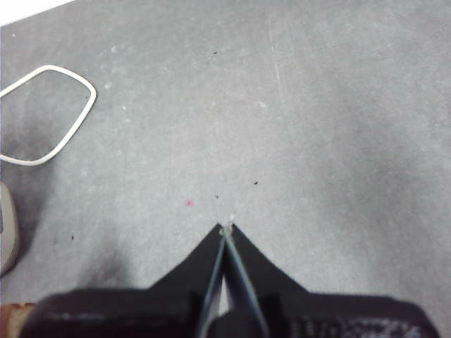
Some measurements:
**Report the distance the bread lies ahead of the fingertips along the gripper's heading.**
10.6 cm

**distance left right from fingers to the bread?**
left 19.9 cm

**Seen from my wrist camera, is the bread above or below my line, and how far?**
down 15.7 cm

